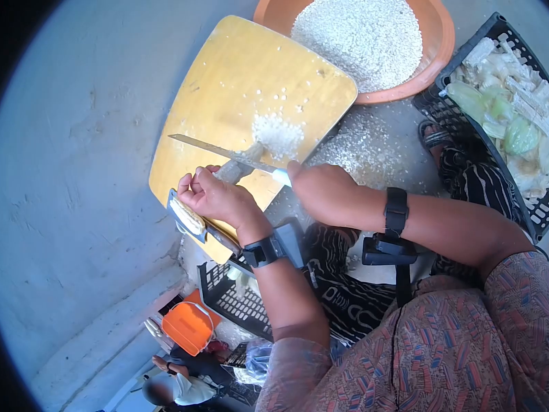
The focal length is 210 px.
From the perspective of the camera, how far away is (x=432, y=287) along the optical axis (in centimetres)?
26.2

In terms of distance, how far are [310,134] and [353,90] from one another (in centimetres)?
11.5

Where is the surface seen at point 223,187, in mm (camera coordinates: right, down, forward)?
(-68, -25, 273)

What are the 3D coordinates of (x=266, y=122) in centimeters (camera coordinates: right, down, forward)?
(-1.9, -16.6, 40.1)

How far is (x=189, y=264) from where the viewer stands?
3.947 ft

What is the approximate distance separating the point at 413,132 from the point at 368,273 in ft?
1.771

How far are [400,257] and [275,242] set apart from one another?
16.8 centimetres

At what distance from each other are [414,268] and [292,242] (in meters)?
0.658

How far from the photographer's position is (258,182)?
0.463 meters

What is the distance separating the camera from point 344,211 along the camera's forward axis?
9.32 inches

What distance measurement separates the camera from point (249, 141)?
1.419 feet

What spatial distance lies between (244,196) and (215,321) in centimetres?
113.0

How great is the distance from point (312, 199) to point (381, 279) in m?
0.650

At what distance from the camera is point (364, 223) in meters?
0.222

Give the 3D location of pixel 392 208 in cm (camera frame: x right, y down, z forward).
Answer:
(12.7, 0.1, 20.4)

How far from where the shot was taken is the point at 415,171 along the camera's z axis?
21.68 inches

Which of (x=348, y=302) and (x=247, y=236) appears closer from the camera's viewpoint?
(x=247, y=236)

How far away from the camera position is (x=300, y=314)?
27.3 centimetres

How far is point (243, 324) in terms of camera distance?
2.435ft
